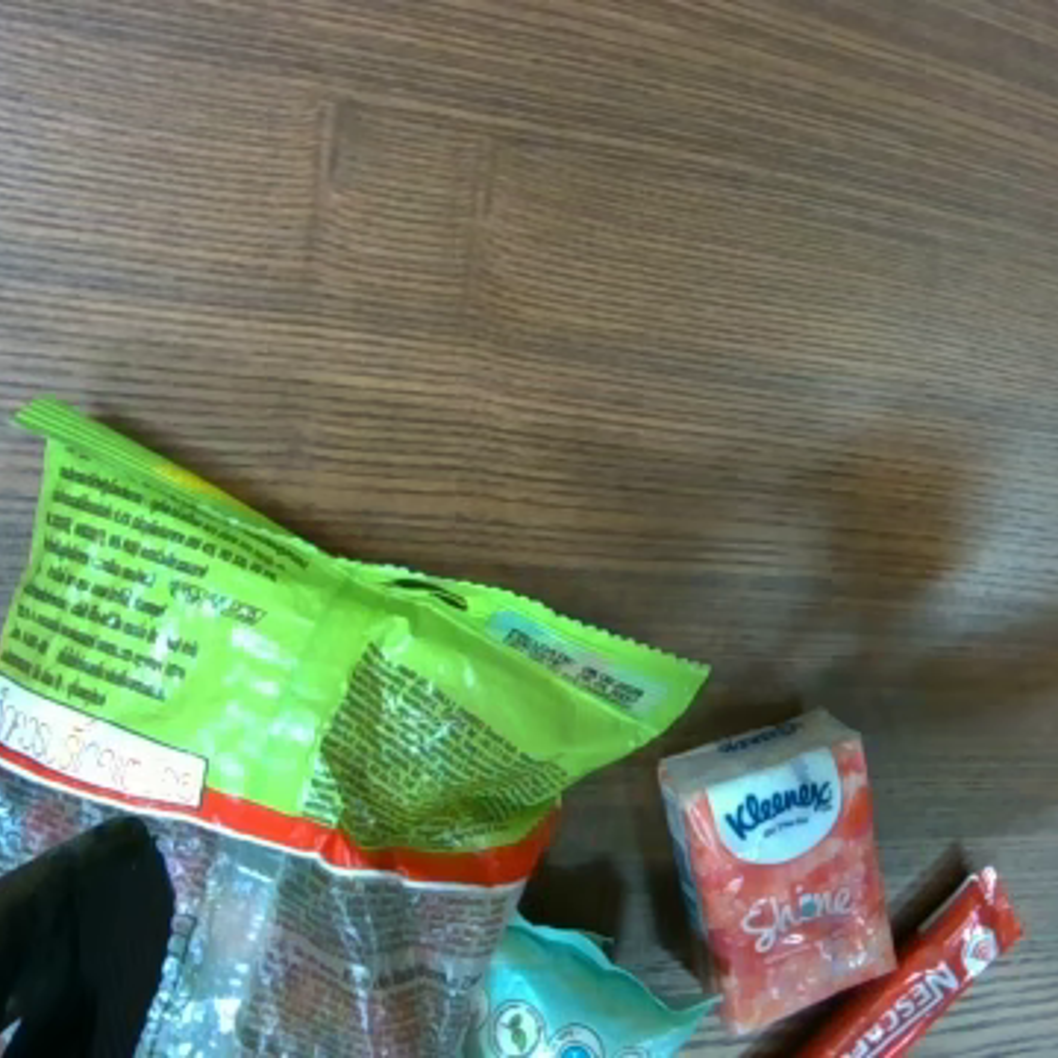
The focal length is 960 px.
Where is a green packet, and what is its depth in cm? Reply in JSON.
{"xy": [295, 695], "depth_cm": 18.3}
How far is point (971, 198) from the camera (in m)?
0.281
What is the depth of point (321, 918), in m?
0.187
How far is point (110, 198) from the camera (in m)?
0.200
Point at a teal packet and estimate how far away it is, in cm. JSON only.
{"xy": [568, 1009], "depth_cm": 23.1}
